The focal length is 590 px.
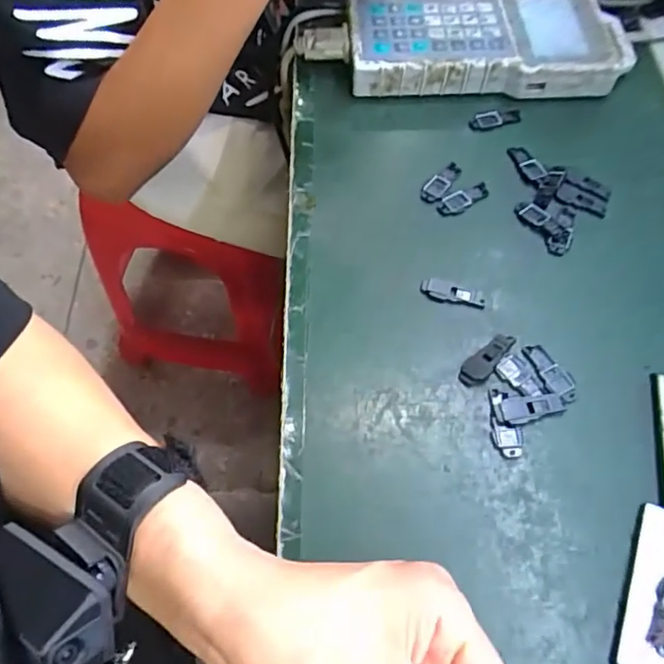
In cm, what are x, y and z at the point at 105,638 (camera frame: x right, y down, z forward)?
(-8.5, 11.5, 22.2)

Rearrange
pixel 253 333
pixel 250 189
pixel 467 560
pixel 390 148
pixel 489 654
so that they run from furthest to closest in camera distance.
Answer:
pixel 253 333 > pixel 250 189 > pixel 390 148 > pixel 467 560 > pixel 489 654

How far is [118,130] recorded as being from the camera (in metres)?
0.476

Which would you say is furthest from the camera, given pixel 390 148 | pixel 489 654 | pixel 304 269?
pixel 390 148

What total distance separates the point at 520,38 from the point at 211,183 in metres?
0.354

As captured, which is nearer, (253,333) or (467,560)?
(467,560)

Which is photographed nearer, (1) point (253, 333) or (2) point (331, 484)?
(2) point (331, 484)

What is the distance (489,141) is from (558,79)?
7.6cm

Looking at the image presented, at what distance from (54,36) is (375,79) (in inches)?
9.21

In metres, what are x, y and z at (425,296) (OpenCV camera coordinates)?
(0.060, -0.023, 0.376)

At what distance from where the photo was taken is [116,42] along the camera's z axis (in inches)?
17.71

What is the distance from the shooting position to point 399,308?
1.228 feet

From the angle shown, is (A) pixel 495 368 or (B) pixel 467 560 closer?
(B) pixel 467 560

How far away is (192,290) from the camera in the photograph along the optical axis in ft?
4.015

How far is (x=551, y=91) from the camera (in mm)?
461

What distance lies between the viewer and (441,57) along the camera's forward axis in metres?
0.448

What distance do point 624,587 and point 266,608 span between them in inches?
7.54

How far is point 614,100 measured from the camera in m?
0.471

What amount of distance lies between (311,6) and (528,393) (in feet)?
1.211

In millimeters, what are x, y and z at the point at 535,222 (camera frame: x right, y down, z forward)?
(139, -75, 405)

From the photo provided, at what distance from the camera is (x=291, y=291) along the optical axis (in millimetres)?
377

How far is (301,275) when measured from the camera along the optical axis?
38.4cm

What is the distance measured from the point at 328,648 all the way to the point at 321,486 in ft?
0.399
